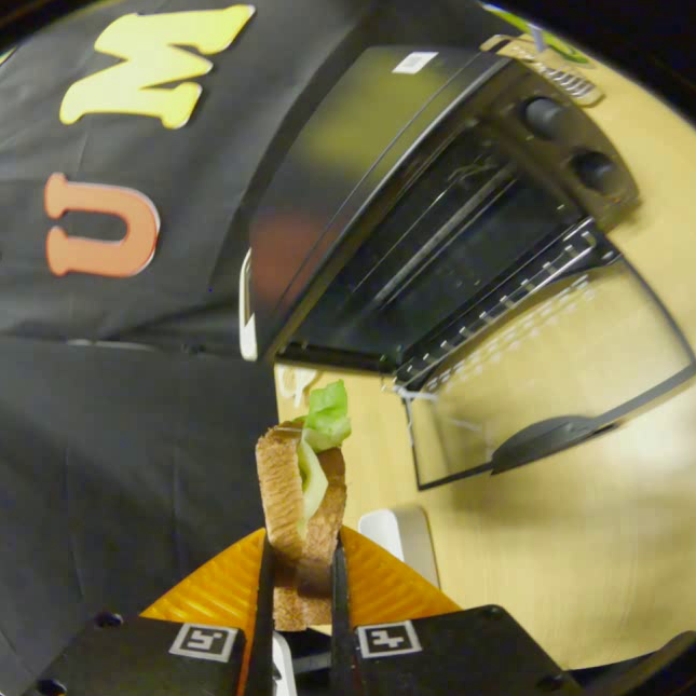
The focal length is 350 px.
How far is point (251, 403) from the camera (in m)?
1.047
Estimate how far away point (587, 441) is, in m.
0.206
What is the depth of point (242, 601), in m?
0.082
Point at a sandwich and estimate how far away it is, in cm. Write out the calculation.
Position in the image: (318, 482)
Edges: (263, 505), (344, 505)
Apparent size = 344 - 263 = 81 px
Actual size ~ 3.1 cm
Distance from the camera = focal length * actual size / apparent size = 350 * 3.1 / 81 = 13.4 cm
